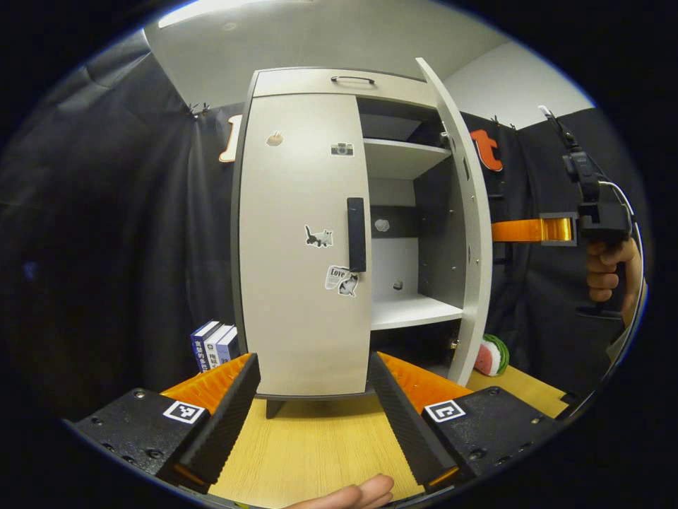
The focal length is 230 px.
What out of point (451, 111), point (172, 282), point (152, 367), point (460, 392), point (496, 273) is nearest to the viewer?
point (460, 392)

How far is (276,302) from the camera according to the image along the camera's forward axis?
40.3cm

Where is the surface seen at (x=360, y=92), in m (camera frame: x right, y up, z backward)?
(0.067, 0.447, -0.418)

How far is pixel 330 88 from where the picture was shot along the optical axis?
40.8 cm

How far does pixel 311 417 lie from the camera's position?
460mm

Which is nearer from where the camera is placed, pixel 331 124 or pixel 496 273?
pixel 331 124

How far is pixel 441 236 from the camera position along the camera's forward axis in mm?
585

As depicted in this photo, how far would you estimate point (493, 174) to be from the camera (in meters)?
0.798

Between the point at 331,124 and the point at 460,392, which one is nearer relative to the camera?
the point at 460,392

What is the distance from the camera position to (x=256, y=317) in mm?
398

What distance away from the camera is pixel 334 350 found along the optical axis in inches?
16.60

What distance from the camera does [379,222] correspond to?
73.1 cm

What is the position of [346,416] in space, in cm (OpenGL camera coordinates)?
(3.7, -50.2, -47.3)

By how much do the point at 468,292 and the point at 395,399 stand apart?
444mm

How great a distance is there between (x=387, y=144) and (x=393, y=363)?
489 millimetres

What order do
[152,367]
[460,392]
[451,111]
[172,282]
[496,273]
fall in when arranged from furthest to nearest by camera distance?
[496,273] > [172,282] > [152,367] > [451,111] > [460,392]

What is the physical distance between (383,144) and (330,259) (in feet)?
1.039

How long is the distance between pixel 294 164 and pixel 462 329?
1.811ft

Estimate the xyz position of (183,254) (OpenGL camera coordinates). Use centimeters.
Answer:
(-62.3, 0.1, -75.8)

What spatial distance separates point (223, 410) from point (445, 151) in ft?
2.075

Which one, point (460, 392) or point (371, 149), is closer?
point (460, 392)

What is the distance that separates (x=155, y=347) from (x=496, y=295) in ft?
4.512

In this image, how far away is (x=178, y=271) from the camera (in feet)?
2.336
